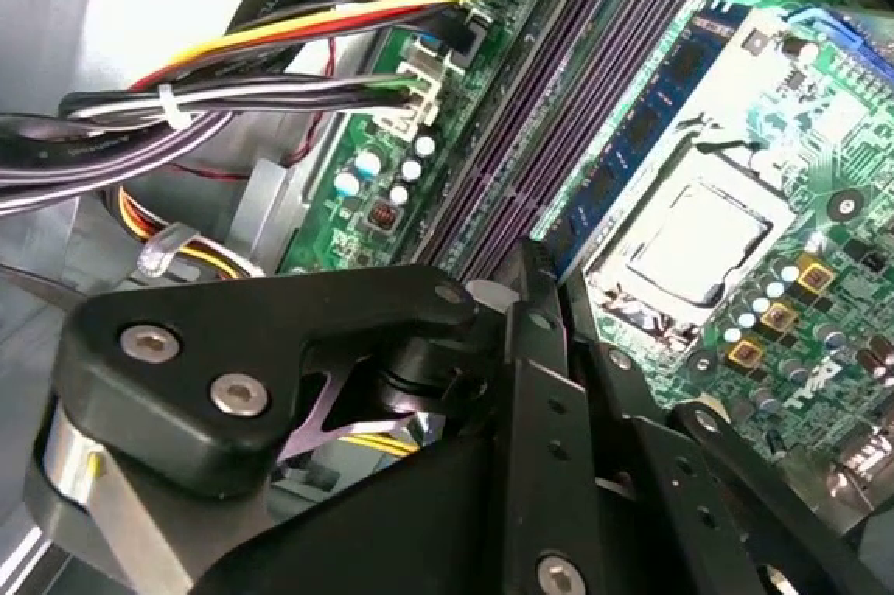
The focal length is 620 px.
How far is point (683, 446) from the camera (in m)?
0.098
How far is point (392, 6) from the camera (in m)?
0.132
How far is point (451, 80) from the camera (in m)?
0.182
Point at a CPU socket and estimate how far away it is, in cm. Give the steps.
Position in the image: (706, 219)
Opposite edges: (645, 303), (746, 169)
Size in pixels = √((746 − 645)² + (303 − 169)²) = 168 px
True size ≈ 5.5 cm
Depth = focal length × true size / size in pixels = 620 × 5.5 / 168 = 20.3 cm
